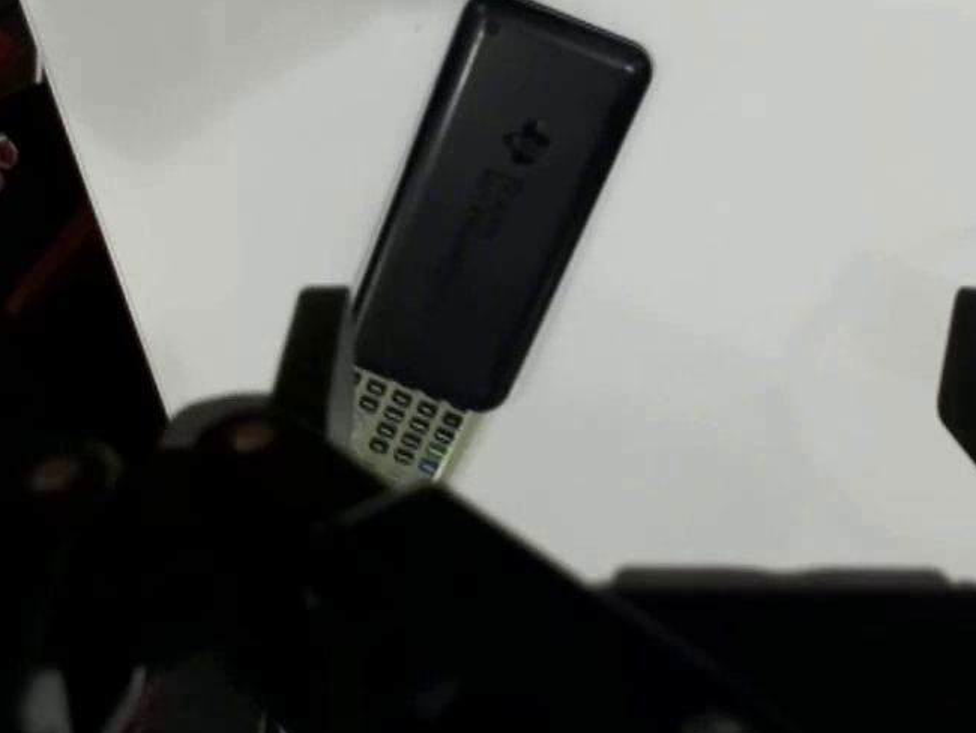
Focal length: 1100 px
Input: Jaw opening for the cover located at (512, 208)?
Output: 8.3 centimetres
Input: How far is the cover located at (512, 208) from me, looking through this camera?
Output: 49.3 centimetres
